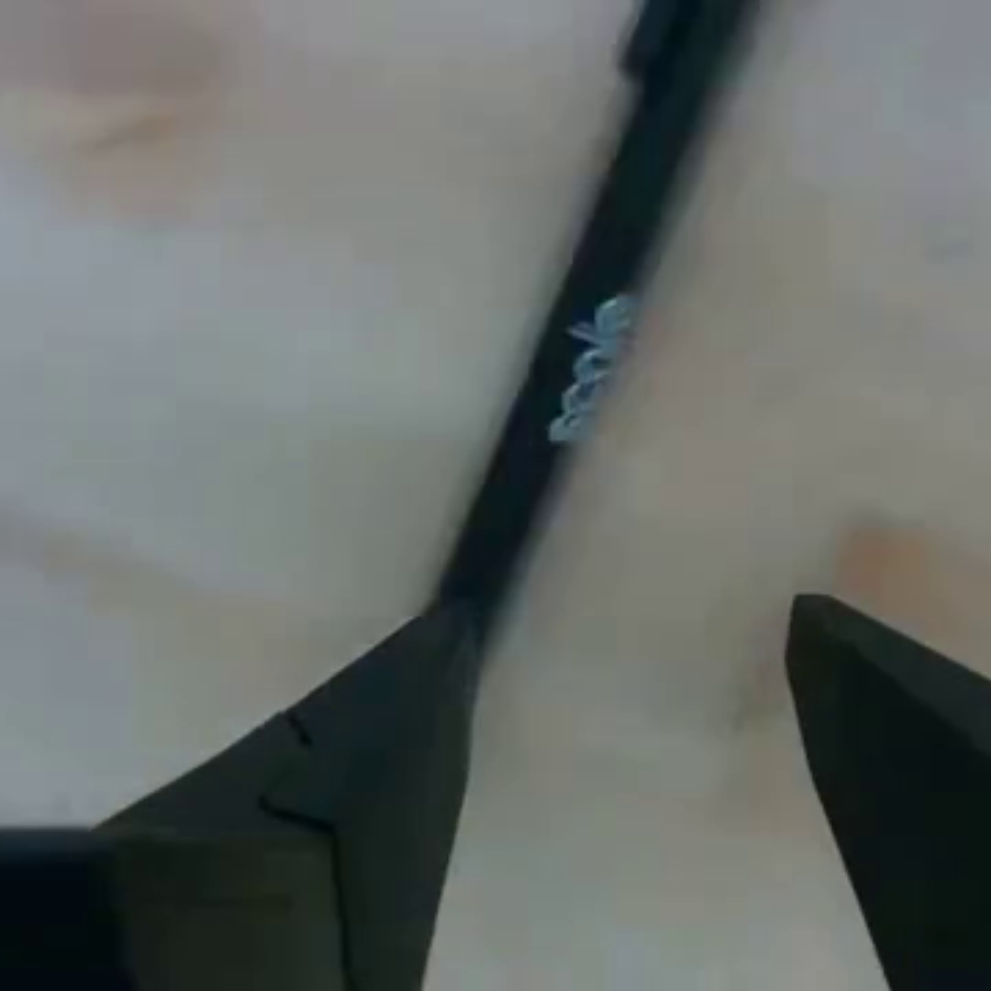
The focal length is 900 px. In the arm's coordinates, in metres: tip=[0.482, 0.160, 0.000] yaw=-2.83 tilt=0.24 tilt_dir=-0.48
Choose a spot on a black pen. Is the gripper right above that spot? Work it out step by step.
Black pen: pixel (667, 136)
Spot straight below the gripper: (663, 625)
Offset right in the picture: about -0.001 m
Offset up in the picture: about 0.061 m
Picture right, in the arm's axes = (cos(yaw), sin(yaw)) = (cos(-2.83), sin(-2.83)) = (-0.952, -0.307)
Picture up, in the arm's axes = (-sin(yaw), cos(yaw)) = (0.307, -0.952)
Move = offset right * picture right + offset up * picture up = -0.001 * (-0.952, -0.307) + 0.061 * (0.307, -0.952) = (0.020, -0.058) m
Target = tip + move = (0.482, 0.160) + (0.020, -0.058) = (0.502, 0.102) m
Length of the move = sqrt(0.020^2 + (-0.058)^2) = 0.061 m
Lined up (within 0.02 m)? 0.061 >= 0.02, so no
